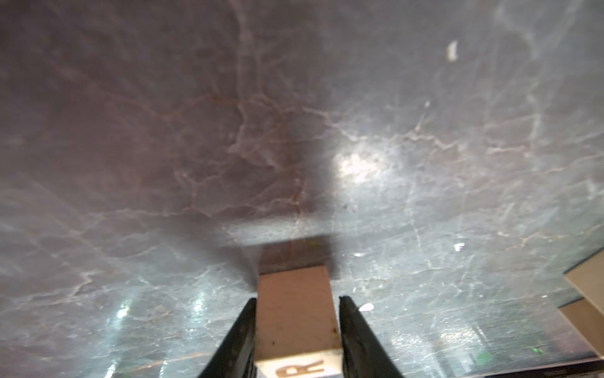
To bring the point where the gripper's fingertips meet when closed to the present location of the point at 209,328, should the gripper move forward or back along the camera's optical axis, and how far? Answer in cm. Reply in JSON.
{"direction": "forward", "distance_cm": 2.4}

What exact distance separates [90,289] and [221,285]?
52 millimetres

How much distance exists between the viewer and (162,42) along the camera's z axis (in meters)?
0.041

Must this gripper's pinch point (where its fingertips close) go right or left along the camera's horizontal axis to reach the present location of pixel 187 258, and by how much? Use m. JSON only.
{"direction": "left", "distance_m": 0.043}

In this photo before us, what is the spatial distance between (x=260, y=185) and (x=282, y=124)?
1.9cm

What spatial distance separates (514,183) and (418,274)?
2.19 inches

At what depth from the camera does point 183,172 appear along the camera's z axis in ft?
0.193

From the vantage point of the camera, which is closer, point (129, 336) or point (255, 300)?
point (255, 300)

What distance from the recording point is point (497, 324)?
0.549 feet

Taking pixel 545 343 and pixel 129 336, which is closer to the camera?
pixel 129 336

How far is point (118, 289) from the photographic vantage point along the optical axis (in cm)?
8.9

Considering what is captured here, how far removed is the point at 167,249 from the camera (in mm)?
77

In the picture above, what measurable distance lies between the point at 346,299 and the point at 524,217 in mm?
79

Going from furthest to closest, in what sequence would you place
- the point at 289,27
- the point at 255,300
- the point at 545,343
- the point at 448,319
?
the point at 545,343 > the point at 448,319 > the point at 255,300 > the point at 289,27

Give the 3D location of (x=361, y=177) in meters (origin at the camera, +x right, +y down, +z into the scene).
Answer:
(0.019, -0.003, 0.066)

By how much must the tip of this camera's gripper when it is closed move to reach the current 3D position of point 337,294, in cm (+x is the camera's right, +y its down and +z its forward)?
(2.0, 0.2, 1.6)

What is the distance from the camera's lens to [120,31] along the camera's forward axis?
39 millimetres

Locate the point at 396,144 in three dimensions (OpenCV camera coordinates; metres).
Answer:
(0.027, -0.011, 0.060)

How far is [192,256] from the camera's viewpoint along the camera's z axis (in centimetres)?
8.1

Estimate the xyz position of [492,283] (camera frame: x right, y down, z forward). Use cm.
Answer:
(11.0, 5.1, 12.1)

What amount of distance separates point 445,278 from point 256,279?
9.8cm

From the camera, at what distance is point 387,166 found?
6.4cm

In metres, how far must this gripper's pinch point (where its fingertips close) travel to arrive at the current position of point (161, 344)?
0.097

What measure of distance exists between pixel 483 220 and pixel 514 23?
2.62 inches

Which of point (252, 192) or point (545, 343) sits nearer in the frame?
point (252, 192)

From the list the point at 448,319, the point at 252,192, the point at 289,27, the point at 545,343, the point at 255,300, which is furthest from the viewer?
the point at 545,343

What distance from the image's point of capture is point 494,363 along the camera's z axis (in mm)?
254
